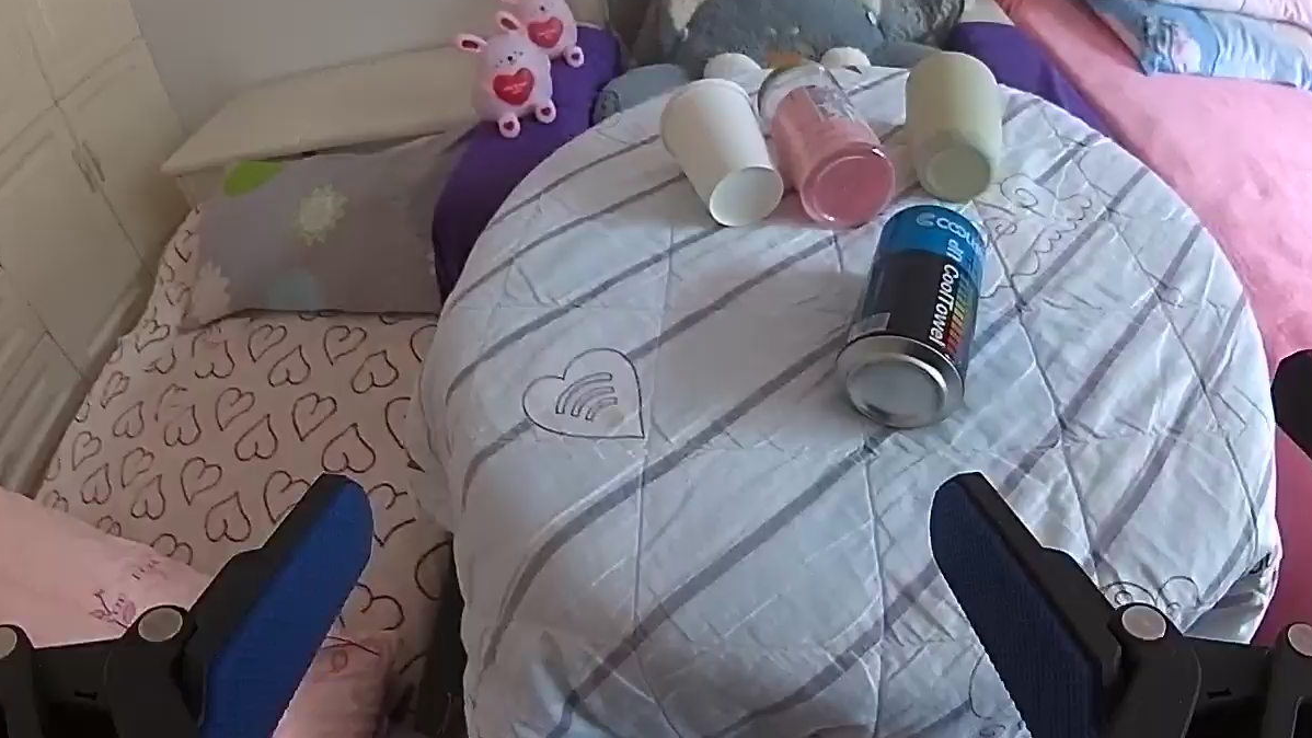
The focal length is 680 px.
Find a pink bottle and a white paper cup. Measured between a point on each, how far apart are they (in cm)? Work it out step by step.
Pink bottle: pixel (835, 159), depth ≈ 41.6 cm
White paper cup: pixel (713, 135), depth ≈ 44.9 cm
Offset in the image plane ≈ 7.8 cm
Depth offset = 44.9 − 41.6 = 3.3 cm
Total distance = √(offset in the image plane² + depth offset²) = √(7.8² + 3.3²) = 8.5 cm
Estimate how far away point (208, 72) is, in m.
1.602
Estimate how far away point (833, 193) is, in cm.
43.1
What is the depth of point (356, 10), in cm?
146.1
